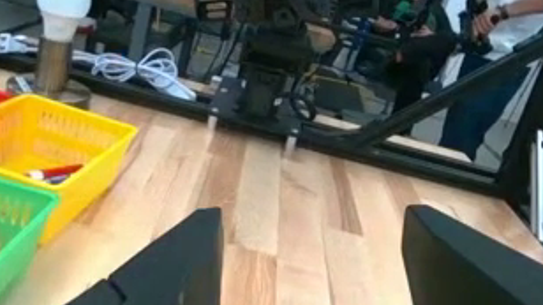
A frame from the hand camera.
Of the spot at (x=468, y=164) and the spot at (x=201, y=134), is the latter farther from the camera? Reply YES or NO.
NO
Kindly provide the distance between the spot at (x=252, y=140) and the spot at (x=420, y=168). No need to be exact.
233 mm
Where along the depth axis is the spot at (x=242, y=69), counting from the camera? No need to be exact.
757 mm
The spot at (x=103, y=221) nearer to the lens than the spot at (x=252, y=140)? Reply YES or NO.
YES
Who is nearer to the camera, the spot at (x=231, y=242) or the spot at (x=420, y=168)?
The spot at (x=231, y=242)
